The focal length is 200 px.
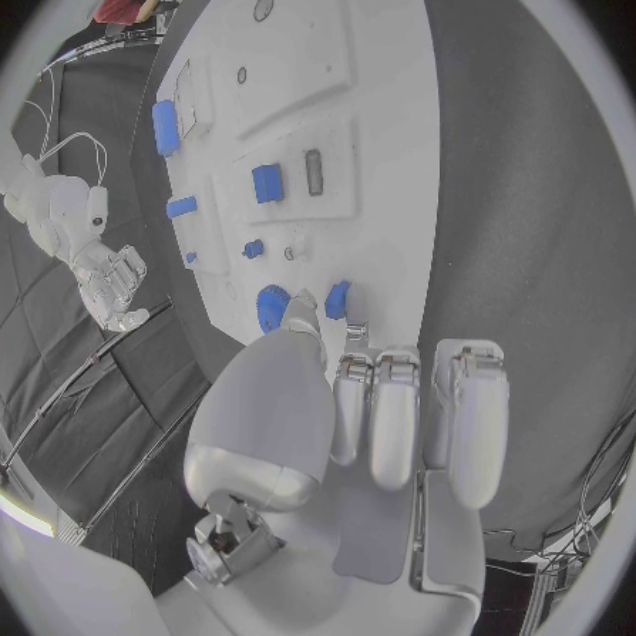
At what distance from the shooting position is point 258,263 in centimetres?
20.4

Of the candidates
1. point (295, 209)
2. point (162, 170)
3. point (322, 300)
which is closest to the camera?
point (295, 209)

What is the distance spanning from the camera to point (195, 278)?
34.0cm

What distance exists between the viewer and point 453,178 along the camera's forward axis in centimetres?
8.4

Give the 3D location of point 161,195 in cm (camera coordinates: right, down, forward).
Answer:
(-34.7, -22.4, 31.3)

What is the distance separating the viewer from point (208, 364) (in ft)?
2.052

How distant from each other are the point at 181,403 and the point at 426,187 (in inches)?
55.45

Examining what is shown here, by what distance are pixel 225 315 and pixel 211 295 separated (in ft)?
0.145

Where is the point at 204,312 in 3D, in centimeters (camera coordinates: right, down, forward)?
(-26.3, -1.3, 39.8)

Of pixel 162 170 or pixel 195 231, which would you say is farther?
pixel 162 170

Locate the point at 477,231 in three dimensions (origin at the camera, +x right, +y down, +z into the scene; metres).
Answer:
(0.095, -0.042, 0.087)

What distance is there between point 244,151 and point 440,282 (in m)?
0.188

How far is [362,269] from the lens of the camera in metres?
0.139

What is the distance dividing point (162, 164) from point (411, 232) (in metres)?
0.442

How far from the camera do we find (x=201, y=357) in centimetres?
66.2

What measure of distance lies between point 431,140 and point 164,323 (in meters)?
1.243

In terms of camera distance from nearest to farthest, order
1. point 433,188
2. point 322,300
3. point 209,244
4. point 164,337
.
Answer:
point 433,188 < point 322,300 < point 209,244 < point 164,337

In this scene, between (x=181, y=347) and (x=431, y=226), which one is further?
(x=181, y=347)

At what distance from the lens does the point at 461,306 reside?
109 millimetres

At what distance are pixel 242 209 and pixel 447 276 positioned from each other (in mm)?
181

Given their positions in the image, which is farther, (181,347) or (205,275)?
(181,347)

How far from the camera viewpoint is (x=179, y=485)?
0.634m

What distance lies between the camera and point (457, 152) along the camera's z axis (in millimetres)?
77
